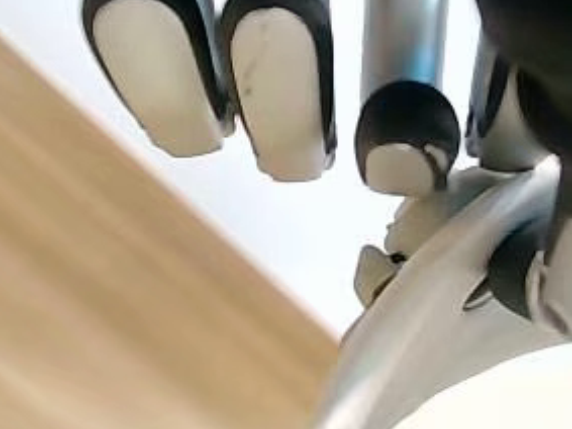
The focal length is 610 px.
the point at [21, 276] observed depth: 125 mm
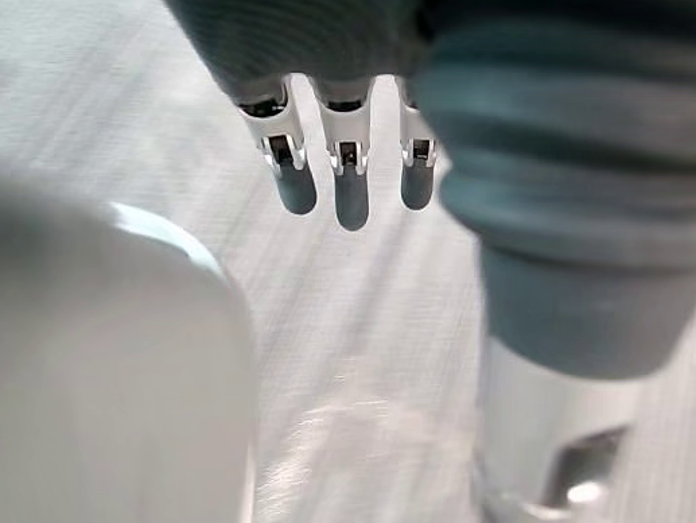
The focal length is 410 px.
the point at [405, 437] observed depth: 493 mm
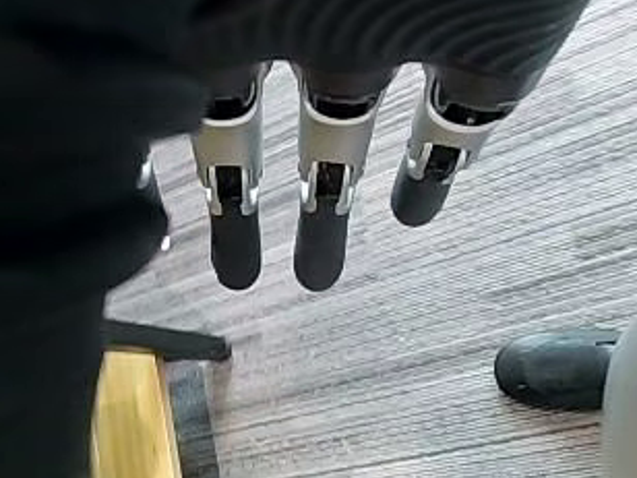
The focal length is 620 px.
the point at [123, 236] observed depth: 54 mm
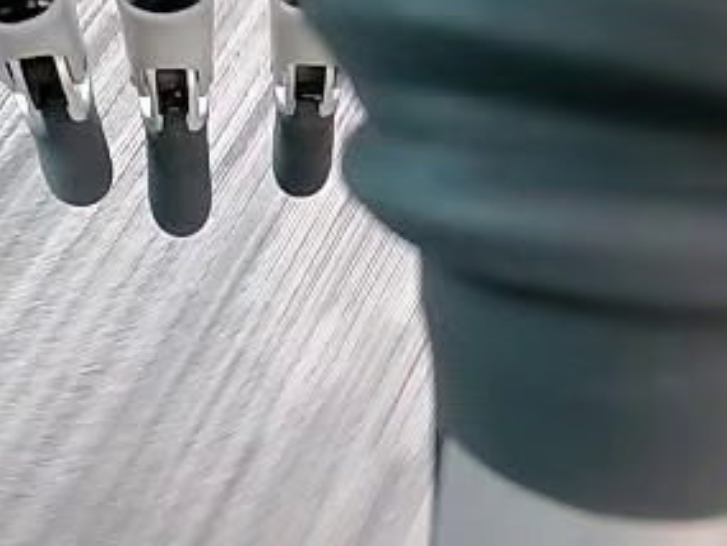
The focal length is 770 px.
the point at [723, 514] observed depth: 67 mm
